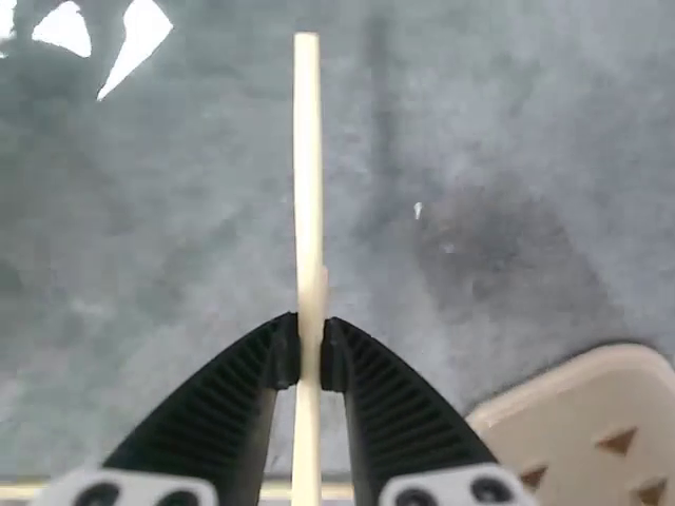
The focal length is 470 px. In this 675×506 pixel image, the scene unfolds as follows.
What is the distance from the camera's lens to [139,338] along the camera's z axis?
15.2 cm

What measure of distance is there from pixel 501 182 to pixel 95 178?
105 mm

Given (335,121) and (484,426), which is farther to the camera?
(484,426)

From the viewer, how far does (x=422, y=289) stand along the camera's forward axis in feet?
0.454

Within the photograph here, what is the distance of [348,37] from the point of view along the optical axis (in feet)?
0.346

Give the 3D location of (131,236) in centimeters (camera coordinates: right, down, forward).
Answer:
(-6.0, -0.5, 13.3)

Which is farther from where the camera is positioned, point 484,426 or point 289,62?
point 484,426

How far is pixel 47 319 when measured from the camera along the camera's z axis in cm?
14.9

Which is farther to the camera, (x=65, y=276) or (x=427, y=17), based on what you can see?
(x=65, y=276)

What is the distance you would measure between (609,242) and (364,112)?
0.075m

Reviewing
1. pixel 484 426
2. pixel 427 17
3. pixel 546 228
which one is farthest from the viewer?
pixel 484 426

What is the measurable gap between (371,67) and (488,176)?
0.130 feet

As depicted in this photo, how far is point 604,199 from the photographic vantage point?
0.122 meters

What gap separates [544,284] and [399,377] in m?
0.057

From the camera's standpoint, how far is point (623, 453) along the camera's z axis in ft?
0.421

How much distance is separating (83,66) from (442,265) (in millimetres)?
102

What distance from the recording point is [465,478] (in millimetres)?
77

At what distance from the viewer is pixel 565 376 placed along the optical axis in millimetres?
150

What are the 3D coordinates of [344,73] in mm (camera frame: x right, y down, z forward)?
(-1, -41, 109)

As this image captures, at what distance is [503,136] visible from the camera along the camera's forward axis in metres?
0.115

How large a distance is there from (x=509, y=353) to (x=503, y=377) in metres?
0.010

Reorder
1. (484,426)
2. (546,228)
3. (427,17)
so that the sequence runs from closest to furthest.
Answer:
1. (427,17)
2. (546,228)
3. (484,426)

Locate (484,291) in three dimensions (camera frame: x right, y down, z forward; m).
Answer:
(0.040, 0.011, 0.138)
